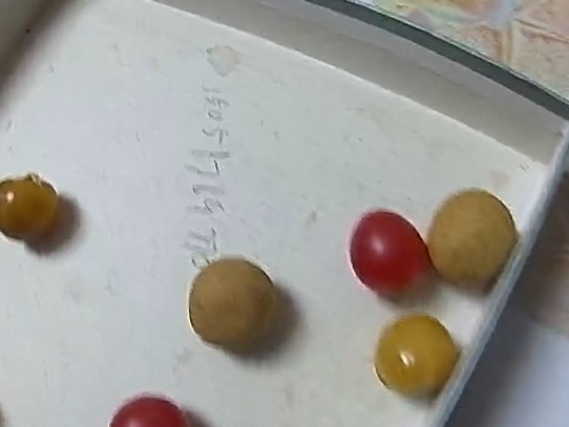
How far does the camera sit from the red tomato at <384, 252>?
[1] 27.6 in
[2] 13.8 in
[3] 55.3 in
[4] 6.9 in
[4]
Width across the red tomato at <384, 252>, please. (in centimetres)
2.1 cm
